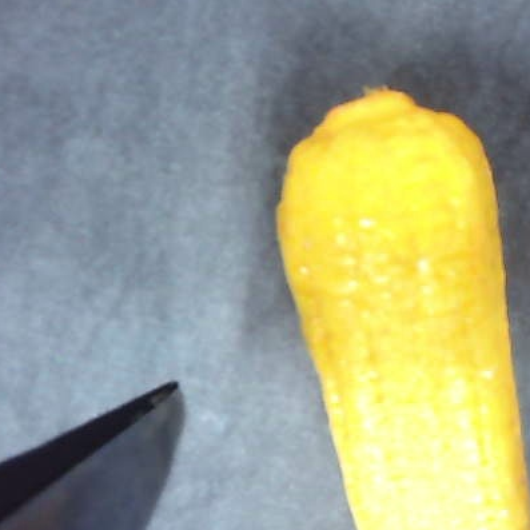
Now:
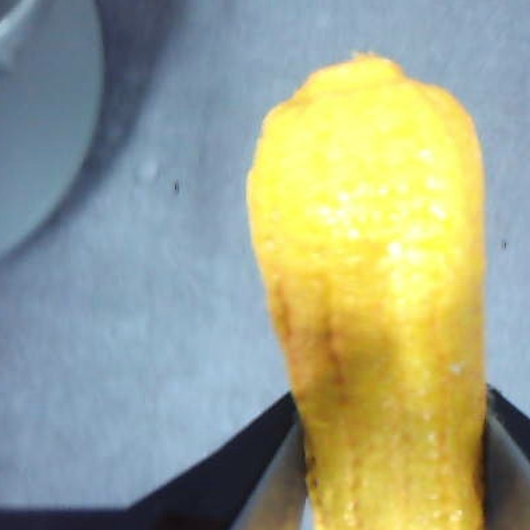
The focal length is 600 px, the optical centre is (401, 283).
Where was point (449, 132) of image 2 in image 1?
moved
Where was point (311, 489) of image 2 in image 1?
moved
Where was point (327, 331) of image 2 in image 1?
moved
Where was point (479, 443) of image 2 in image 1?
moved
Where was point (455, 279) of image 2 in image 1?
moved
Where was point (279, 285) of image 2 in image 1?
moved
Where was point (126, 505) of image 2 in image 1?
on the gripper
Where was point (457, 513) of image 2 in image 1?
moved
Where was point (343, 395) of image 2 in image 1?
moved
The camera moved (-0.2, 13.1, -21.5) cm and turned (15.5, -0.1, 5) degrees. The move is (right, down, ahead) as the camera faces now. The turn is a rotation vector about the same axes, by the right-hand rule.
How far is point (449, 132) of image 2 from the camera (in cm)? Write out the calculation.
Same point in image 1: it moved, so can't triangulate
Depth: about 13.7 cm
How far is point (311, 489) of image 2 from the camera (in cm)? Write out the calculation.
Same point in image 1: it moved, so can't triangulate
Depth: about 15.8 cm
